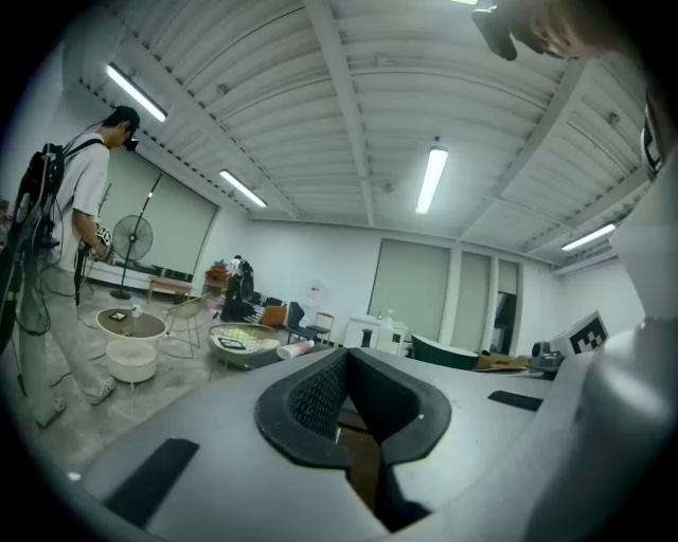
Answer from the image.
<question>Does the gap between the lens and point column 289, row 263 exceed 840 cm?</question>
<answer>nope</answer>
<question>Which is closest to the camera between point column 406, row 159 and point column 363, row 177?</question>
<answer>point column 406, row 159</answer>
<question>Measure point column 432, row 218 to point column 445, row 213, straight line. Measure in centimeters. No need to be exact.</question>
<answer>31</answer>
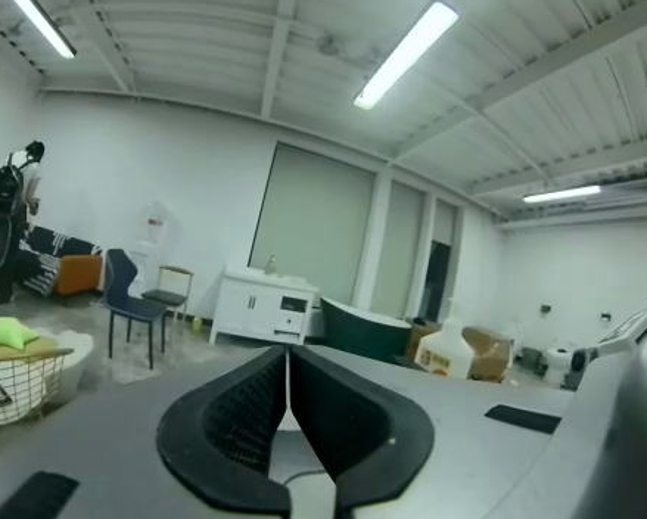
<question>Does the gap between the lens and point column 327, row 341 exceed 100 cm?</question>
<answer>yep</answer>
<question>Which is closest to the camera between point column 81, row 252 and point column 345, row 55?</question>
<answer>point column 345, row 55</answer>
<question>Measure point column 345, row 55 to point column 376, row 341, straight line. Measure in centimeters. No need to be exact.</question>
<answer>298</answer>
